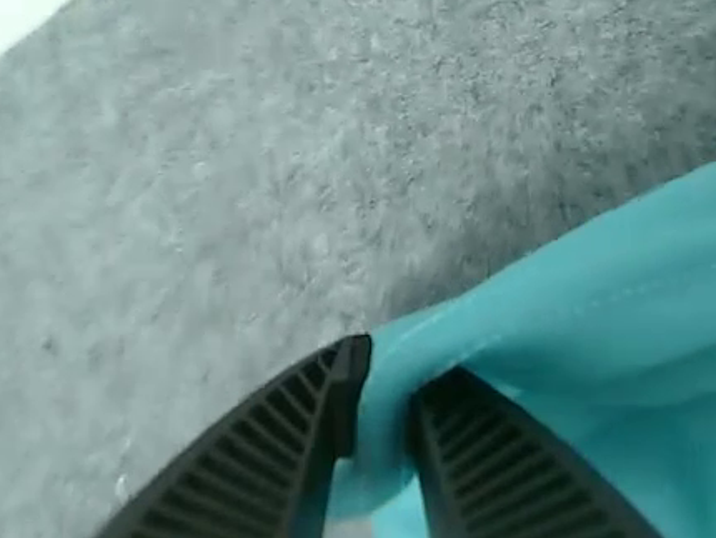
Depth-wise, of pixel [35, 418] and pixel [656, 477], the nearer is pixel [656, 477].
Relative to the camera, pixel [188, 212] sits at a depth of 252 mm.
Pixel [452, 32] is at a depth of 220 mm.
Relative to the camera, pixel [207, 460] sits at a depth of 101 mm.
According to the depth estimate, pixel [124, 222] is 264 mm from the camera.
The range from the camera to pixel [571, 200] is 193 mm.
